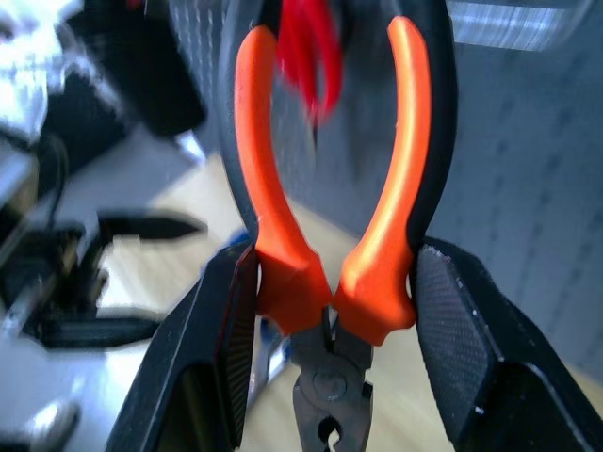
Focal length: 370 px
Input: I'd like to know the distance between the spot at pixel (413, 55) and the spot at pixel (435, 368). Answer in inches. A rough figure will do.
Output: about 3 inches
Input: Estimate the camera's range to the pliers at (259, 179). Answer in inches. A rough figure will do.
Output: about 3 inches
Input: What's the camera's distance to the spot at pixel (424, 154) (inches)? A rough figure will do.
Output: about 3 inches
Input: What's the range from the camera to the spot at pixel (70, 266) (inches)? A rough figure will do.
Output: about 8 inches
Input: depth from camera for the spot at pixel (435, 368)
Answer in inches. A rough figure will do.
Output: about 3 inches
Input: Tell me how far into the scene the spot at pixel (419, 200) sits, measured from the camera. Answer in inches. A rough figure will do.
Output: about 3 inches
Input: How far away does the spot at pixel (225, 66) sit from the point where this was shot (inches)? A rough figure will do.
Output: about 3 inches
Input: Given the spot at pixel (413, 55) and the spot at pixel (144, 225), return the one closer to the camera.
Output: the spot at pixel (413, 55)
